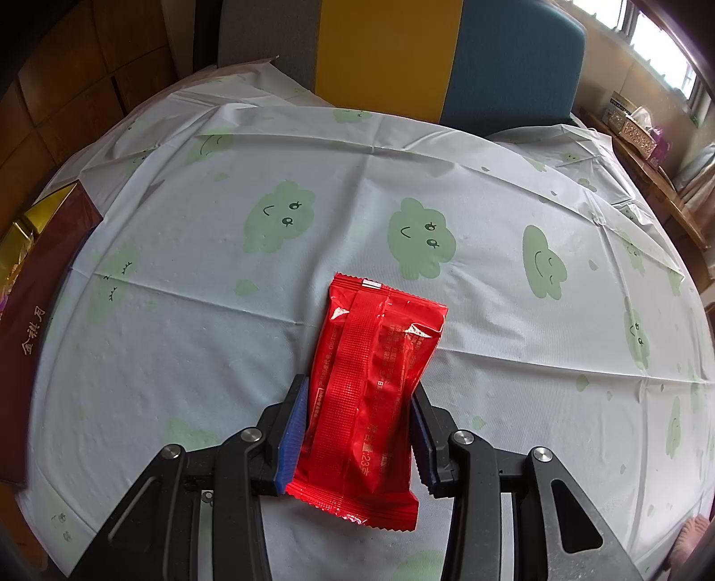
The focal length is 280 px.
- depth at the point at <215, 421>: 11 cm
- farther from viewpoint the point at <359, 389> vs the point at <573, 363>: the point at <573, 363>
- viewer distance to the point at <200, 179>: 18 cm
